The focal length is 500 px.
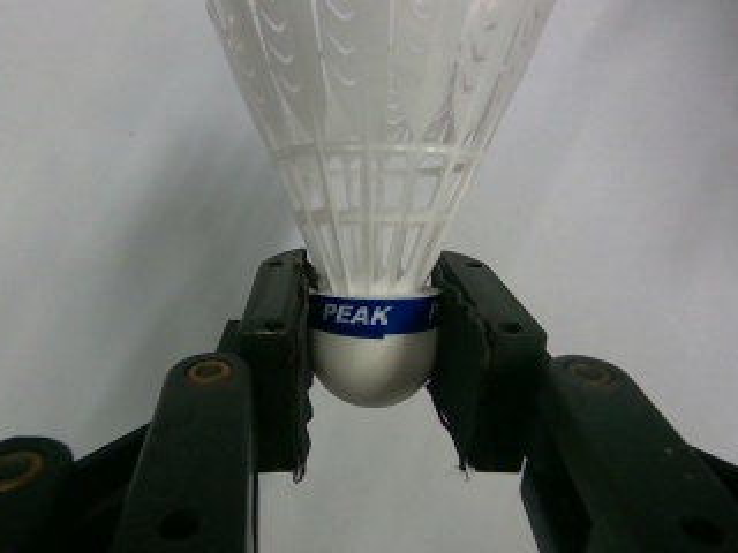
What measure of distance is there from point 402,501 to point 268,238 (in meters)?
0.106

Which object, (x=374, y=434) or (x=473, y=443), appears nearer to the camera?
(x=473, y=443)

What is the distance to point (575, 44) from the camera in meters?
0.207

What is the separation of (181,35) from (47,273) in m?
0.102

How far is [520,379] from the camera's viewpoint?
3.11 inches

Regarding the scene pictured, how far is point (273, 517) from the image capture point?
173 mm

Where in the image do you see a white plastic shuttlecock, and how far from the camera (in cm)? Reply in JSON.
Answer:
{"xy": [377, 173], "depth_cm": 7.9}

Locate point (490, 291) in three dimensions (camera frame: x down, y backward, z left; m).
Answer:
(0.003, -0.092, -0.021)

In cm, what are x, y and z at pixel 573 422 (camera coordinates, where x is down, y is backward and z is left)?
(1.8, -6.5, -2.5)

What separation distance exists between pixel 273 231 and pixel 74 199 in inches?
2.90

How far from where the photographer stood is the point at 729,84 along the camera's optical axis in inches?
8.43

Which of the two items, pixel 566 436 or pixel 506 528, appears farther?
pixel 506 528

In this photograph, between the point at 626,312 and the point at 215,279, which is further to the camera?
the point at 626,312

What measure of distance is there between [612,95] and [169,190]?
6.95 inches

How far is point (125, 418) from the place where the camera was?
168mm

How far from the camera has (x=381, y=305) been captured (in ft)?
0.289

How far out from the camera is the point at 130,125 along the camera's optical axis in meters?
0.178

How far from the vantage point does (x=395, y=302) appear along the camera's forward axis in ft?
0.291
